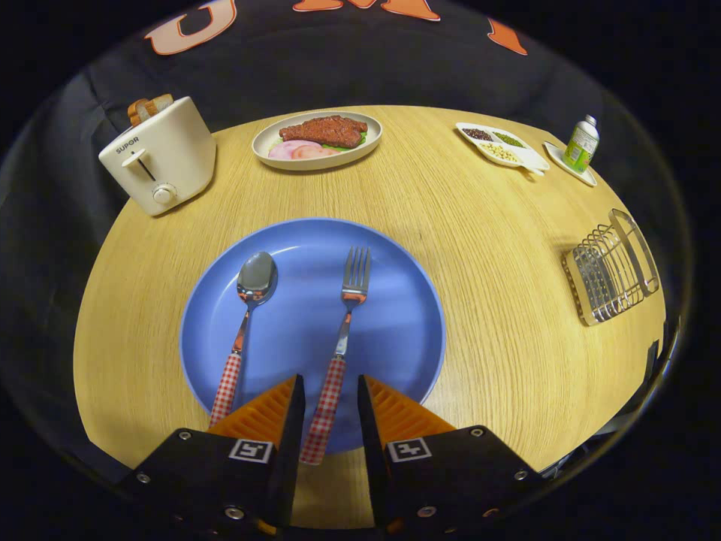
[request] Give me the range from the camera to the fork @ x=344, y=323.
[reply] Around 186 millimetres
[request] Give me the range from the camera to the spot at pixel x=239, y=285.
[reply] Around 195 millimetres
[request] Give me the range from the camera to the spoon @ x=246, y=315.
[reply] Around 184 millimetres
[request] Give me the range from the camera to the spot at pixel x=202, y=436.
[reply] Around 57 millimetres
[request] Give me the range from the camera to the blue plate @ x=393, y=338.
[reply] Around 182 millimetres
